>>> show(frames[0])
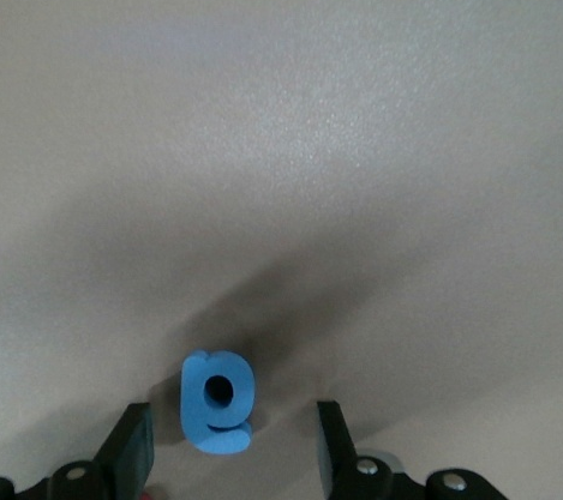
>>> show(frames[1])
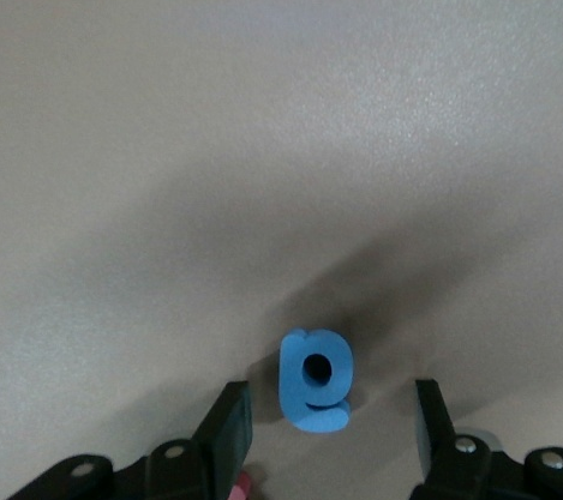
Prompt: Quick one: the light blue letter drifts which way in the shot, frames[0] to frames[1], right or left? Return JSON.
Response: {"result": "right"}

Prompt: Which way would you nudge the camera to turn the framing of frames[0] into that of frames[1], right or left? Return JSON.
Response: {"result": "left"}

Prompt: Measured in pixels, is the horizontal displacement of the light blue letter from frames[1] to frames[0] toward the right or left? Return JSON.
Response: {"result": "left"}

